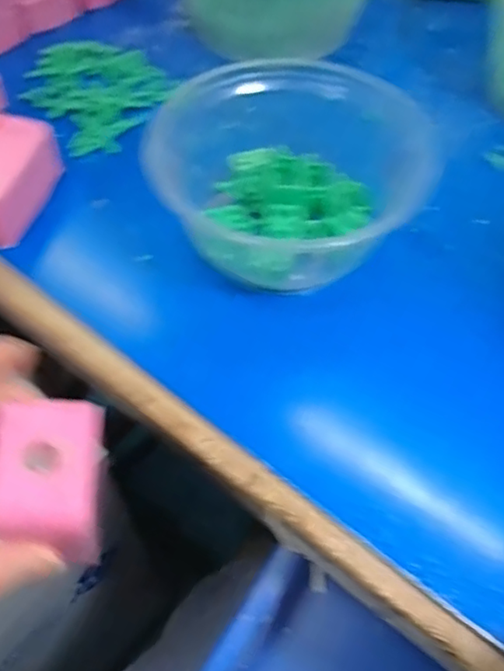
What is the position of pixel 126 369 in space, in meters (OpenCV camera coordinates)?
(-0.063, 0.018, 0.299)

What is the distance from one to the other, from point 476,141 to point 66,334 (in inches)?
10.92

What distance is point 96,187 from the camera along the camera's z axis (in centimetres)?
37.5

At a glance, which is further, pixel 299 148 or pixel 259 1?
pixel 259 1

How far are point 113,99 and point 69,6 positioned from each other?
116mm

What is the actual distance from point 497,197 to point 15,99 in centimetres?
31.2

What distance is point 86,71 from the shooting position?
1.441 ft

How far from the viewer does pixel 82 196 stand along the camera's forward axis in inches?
14.64

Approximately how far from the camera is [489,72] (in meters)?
0.41

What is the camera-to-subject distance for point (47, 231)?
36.6 centimetres

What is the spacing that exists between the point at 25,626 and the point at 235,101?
0.45 metres

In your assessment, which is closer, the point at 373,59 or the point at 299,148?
the point at 299,148

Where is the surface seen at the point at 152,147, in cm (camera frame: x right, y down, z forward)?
(-5.1, -9.3, 31.4)

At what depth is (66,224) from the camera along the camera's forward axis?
36.7 centimetres

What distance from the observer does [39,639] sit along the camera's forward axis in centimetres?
53.7

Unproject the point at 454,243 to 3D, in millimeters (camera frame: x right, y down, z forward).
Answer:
(113, -50, 352)

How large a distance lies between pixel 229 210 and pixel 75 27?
24.4 centimetres

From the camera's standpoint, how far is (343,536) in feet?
0.84

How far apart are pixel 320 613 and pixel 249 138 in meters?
0.30

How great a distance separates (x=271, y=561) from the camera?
0.31 meters
